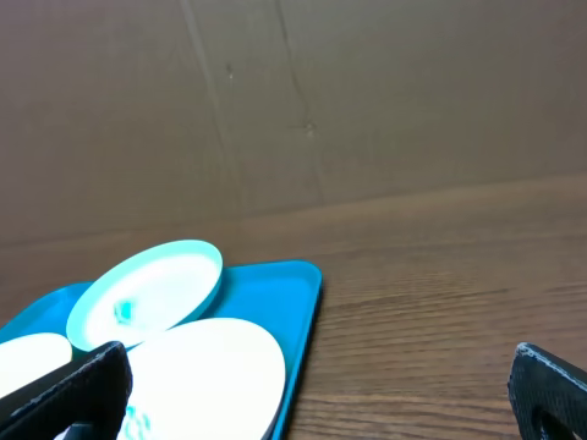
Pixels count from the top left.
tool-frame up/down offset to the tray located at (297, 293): down: 19 cm
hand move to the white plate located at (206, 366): left: 10 cm, down: 20 cm, forward: 20 cm
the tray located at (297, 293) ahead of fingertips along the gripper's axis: 29 cm
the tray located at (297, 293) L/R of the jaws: left
